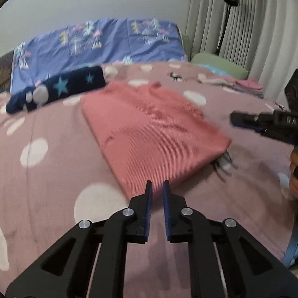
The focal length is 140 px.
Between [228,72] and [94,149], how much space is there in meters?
1.074

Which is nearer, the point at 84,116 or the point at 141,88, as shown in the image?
the point at 84,116

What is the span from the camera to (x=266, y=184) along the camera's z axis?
17.1cm

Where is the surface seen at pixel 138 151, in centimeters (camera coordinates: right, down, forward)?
(-1.3, 0.3, 16.9)

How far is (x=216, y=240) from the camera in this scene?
2.29 inches

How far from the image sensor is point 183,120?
222 mm

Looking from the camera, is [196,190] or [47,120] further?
[47,120]

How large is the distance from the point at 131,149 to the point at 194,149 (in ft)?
0.274

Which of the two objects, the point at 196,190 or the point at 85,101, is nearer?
the point at 196,190

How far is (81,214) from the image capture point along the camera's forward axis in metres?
0.139

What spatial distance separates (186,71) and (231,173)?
0.718 meters

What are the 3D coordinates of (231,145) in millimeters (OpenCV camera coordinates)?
(154, -7, 233)

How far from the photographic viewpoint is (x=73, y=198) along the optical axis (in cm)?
15.2

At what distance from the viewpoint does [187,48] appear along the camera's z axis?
1147 mm

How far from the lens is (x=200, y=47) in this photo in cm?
116.5

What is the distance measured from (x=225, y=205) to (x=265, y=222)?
0.074 metres

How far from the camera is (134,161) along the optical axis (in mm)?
162

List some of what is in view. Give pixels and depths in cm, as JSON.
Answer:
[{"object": "green pillow", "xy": [219, 63], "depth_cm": 89.6}, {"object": "blue tree-print pillow", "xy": [99, 43], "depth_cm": 78.4}, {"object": "dotted mauve bedspread", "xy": [44, 183], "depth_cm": 15.8}, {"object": "salmon-pink knit garment", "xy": [149, 132], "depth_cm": 18.8}]
